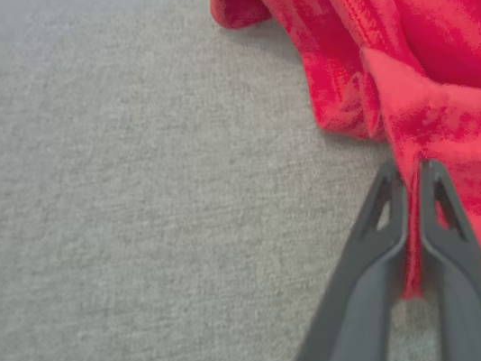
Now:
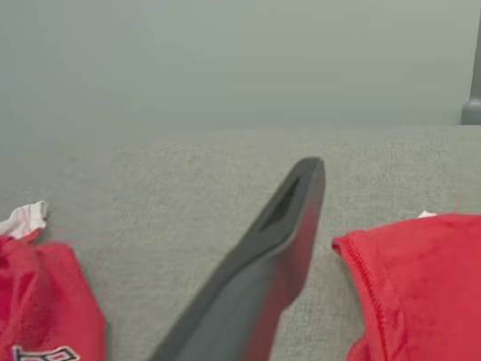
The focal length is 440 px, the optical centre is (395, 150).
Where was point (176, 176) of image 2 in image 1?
out of view
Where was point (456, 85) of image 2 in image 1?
out of view
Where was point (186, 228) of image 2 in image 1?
out of view
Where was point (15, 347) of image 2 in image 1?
out of view
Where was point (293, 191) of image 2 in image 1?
on the gripper
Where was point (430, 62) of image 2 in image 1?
out of view
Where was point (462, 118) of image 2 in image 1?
out of view
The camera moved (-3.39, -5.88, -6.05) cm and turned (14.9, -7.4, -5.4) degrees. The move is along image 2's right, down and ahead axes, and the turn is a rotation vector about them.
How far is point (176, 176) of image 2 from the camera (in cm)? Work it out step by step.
Match in image 1: out of view, so can't triangulate
Depth ≈ 33.5 cm
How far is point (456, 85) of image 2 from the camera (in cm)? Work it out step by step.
Match in image 1: out of view, so can't triangulate
Depth ≈ 69.8 cm
